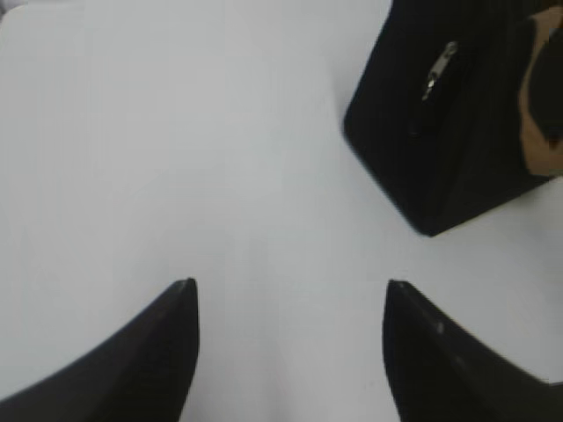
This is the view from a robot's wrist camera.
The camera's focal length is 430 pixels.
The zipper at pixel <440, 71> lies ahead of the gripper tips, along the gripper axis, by 8.2 inches.
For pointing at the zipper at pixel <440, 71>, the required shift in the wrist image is up.
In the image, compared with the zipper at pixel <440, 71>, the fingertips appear lower.
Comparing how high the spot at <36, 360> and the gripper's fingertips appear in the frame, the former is lower.
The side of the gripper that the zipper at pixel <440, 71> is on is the right.
